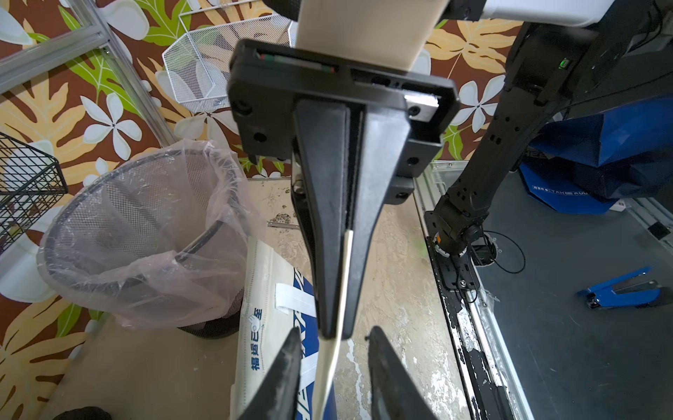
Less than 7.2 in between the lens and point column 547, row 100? No.
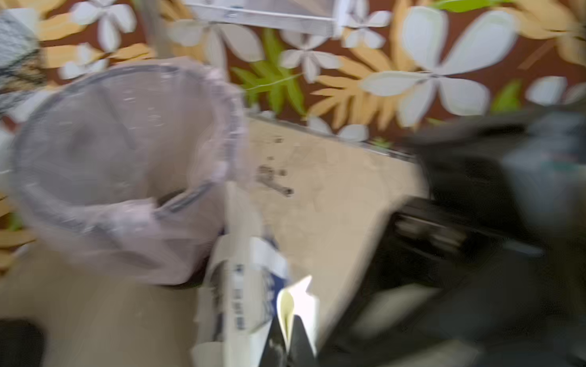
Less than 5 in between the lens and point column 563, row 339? Yes.
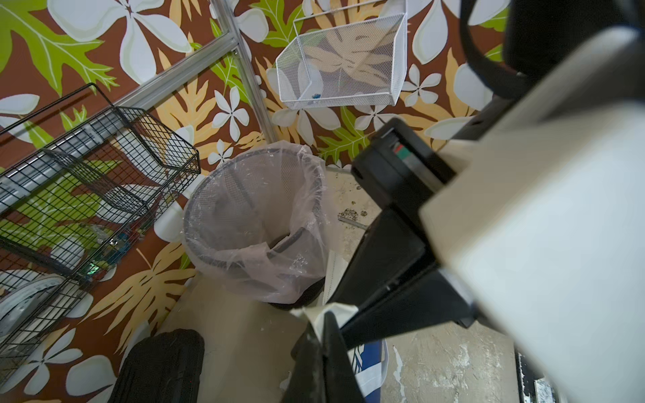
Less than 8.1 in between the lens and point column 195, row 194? No.
